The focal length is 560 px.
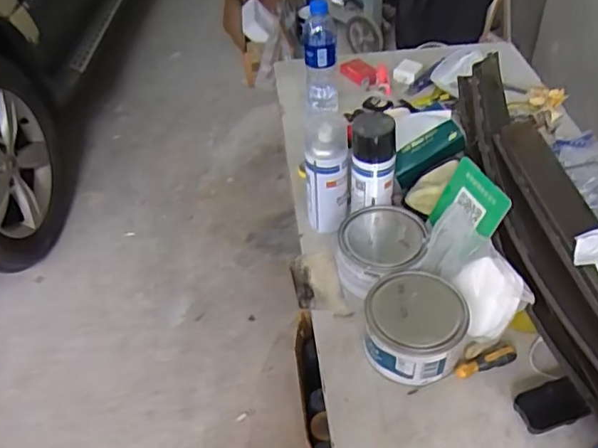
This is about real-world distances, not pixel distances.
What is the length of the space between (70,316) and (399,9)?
1.522 meters

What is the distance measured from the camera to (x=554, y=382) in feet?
2.259

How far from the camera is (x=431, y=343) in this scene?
67.5cm

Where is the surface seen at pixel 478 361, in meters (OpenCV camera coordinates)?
(0.235, 0.181, 0.722)

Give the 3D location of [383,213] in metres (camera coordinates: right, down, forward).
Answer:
(0.129, -0.016, 0.850)

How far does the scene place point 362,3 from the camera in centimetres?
260.1

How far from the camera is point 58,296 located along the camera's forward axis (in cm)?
177.3

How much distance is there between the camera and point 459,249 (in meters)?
0.800

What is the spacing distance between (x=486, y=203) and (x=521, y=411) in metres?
0.285

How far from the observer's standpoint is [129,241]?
1.930 meters

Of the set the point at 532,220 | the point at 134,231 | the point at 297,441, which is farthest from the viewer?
the point at 134,231

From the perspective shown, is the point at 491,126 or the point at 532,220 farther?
the point at 491,126

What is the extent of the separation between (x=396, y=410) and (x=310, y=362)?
2.081ft

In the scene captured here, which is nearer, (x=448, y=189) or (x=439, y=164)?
(x=448, y=189)

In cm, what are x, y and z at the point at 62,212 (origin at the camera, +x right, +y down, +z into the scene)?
(-81.9, -4.0, 199.1)

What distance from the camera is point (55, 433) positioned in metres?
1.457

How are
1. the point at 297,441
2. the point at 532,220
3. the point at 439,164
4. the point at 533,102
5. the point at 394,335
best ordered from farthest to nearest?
1. the point at 297,441
2. the point at 533,102
3. the point at 439,164
4. the point at 532,220
5. the point at 394,335

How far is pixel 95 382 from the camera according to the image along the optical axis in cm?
155.1

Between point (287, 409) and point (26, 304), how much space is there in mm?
898

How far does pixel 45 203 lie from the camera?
1940 millimetres

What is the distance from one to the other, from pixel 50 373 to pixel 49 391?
59 millimetres

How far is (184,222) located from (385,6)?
1517mm
